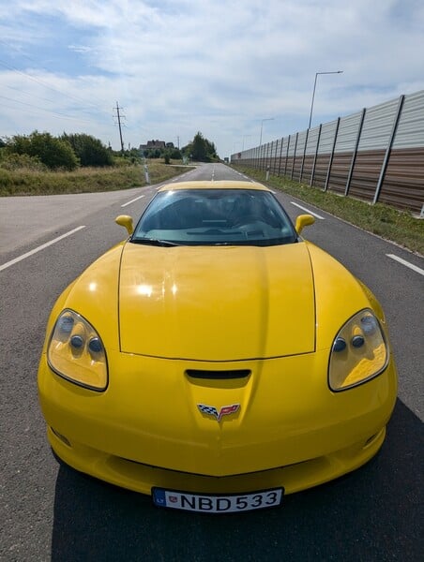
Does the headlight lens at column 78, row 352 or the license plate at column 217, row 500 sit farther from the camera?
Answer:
The headlight lens, it's more distant.
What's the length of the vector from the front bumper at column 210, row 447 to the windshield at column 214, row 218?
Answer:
approx 2.07m
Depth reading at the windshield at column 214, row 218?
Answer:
The camera is 3.24m from the windshield at column 214, row 218.
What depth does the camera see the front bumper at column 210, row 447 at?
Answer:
I'd estimate 1.58m.
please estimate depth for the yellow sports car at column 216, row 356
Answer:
Somewhere near 1.76m.
